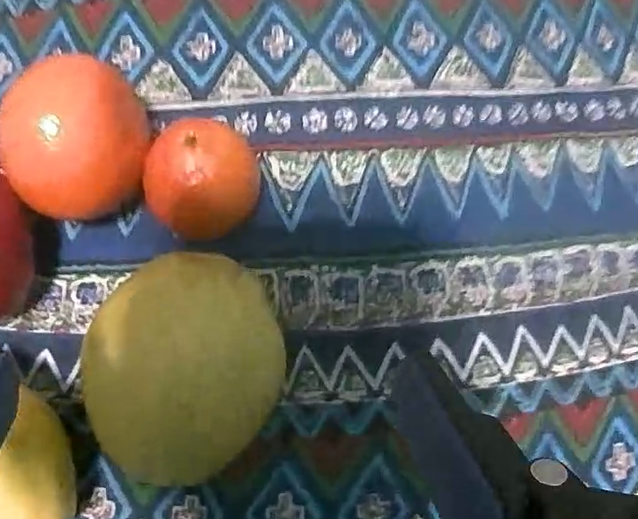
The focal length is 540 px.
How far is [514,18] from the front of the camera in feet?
0.819

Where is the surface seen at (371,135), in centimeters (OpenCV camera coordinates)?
(2.5, -5.5, 24.0)

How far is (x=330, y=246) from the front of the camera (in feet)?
0.746

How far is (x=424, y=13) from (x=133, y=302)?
0.196m

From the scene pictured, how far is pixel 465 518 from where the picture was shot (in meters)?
0.081

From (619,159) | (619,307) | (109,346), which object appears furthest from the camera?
(619,159)

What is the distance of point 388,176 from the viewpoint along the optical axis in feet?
0.775

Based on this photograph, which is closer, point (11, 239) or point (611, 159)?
point (11, 239)

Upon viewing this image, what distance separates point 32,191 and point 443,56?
0.195 metres

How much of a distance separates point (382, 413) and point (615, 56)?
0.216 metres

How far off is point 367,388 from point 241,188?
0.301ft

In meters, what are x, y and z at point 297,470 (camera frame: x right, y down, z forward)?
(-0.005, 0.081, 0.199)

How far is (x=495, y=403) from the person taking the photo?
0.686 feet

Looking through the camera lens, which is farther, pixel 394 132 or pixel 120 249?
pixel 394 132

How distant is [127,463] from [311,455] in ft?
0.236

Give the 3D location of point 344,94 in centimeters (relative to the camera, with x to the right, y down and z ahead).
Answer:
(1.3, -7.5, 24.3)

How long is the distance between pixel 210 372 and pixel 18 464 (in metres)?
0.069

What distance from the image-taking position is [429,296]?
0.730ft

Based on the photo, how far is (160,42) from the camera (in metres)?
0.237

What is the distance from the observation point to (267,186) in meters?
0.231

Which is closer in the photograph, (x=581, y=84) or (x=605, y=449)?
(x=605, y=449)

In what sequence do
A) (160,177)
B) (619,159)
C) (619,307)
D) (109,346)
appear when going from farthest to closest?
(619,159) → (619,307) → (160,177) → (109,346)

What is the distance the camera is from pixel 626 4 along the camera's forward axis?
0.246 meters
